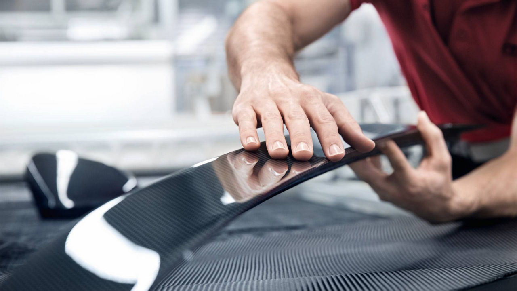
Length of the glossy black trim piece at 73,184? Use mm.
200

